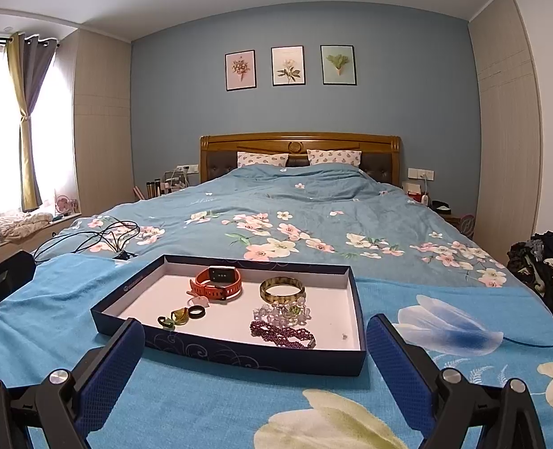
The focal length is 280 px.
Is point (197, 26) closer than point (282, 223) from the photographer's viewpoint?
No

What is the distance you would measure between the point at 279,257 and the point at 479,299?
44.2cm

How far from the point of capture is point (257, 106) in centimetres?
235.0

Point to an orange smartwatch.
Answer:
(218, 282)

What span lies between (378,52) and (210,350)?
8.542ft

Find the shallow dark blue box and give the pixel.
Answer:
(253, 359)

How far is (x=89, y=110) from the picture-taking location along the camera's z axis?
204.5cm

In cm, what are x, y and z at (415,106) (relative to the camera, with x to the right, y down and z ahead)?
(123.2, -105.4, 203.6)

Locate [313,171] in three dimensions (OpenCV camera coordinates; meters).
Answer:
(0.277, -0.391, 1.994)

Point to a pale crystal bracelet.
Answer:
(282, 313)

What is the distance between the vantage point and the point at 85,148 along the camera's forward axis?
2.072 meters

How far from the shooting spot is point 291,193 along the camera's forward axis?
1.549 m

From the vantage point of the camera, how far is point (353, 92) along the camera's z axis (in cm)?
213.4

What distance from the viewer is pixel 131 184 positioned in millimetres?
2790

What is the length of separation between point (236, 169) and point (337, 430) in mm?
2147

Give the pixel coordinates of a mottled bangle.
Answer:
(282, 290)

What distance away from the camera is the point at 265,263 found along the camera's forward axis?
15.82 inches

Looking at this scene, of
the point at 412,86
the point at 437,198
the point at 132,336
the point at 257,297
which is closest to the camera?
the point at 132,336

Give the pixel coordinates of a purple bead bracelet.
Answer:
[282,334]

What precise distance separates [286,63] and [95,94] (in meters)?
1.870

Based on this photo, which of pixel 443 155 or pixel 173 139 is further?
pixel 173 139

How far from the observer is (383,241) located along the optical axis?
88.5 cm
